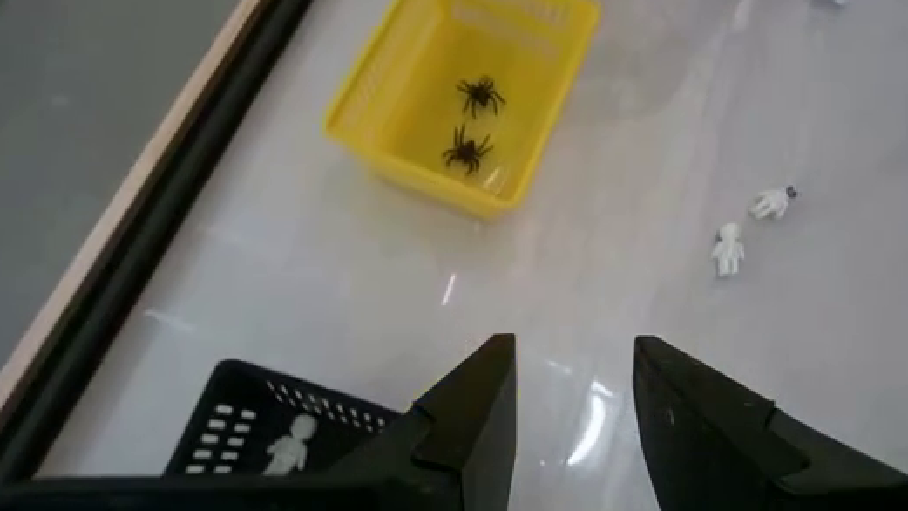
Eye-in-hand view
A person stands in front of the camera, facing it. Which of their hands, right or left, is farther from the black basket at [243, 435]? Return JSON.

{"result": "left"}

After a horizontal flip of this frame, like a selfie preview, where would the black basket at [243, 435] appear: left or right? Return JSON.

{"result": "right"}

